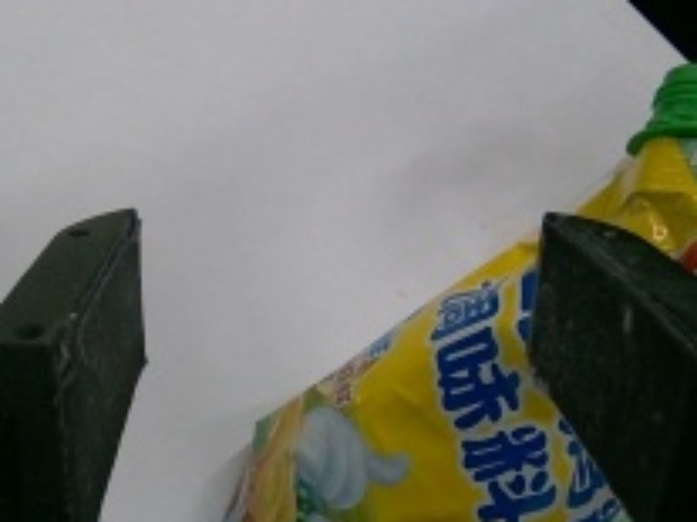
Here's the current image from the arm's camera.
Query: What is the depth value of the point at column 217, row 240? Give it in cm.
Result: 31.1 centimeters.
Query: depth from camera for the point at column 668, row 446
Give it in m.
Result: 0.078 meters.
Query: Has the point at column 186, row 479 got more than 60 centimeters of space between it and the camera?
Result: Nope.
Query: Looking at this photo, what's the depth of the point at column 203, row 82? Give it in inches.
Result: 13.8 inches.
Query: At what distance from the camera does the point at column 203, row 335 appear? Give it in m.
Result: 0.287 meters.
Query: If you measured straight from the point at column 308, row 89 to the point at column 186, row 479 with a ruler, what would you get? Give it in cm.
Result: 21.5 centimeters.
